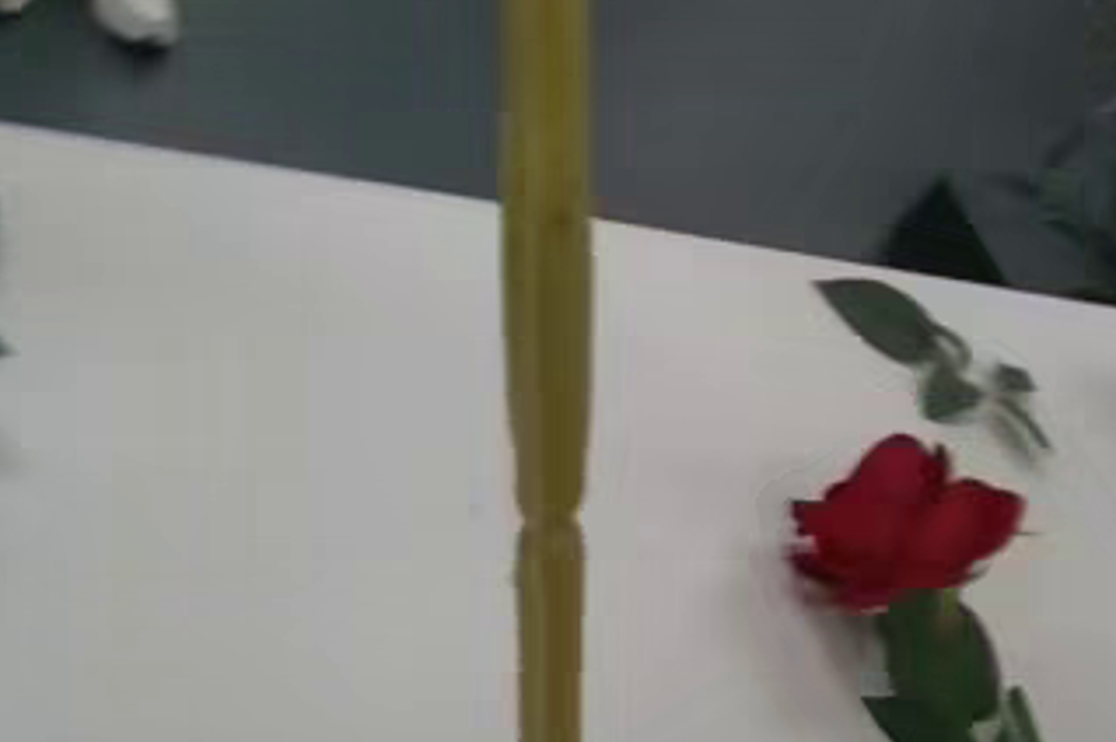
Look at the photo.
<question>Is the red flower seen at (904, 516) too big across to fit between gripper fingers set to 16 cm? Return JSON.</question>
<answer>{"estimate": false}</answer>
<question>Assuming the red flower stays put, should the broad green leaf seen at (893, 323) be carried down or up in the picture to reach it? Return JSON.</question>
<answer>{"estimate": "down"}</answer>
